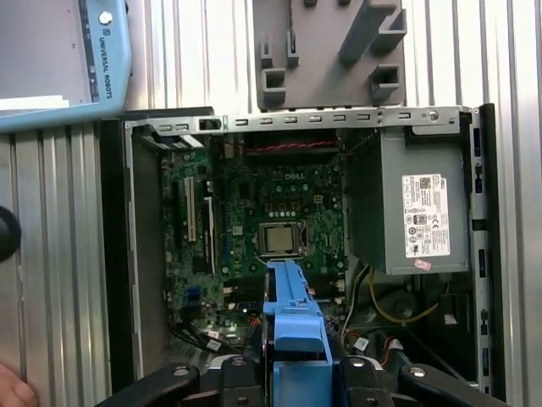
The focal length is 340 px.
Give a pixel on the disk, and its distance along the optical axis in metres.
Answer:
[292, 309], 0.145 metres

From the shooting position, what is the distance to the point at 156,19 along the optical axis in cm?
46.9

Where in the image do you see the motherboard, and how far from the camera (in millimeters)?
[279,213], 453 millimeters

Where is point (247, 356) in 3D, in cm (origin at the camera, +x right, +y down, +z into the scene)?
(-0.8, 5.1, 11.4)

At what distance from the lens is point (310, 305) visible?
0.519 ft

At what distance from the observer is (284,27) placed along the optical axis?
46.1cm

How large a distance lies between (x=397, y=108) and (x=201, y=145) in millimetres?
241

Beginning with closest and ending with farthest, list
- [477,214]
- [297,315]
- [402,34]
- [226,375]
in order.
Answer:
[226,375]
[297,315]
[477,214]
[402,34]

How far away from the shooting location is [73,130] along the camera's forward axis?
46.7cm

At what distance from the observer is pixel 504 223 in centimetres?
47.3

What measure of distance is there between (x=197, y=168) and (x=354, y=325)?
0.30 m

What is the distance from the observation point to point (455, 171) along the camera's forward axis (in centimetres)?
31.5

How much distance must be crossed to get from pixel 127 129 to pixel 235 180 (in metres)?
0.17

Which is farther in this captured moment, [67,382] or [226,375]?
[67,382]

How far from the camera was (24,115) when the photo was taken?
1.433ft

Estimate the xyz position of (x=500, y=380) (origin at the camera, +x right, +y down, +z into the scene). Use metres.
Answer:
(0.210, 0.159, 0.304)

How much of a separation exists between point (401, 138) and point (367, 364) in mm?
254

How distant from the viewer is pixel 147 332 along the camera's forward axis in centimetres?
35.0

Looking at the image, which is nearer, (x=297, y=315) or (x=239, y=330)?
(x=297, y=315)
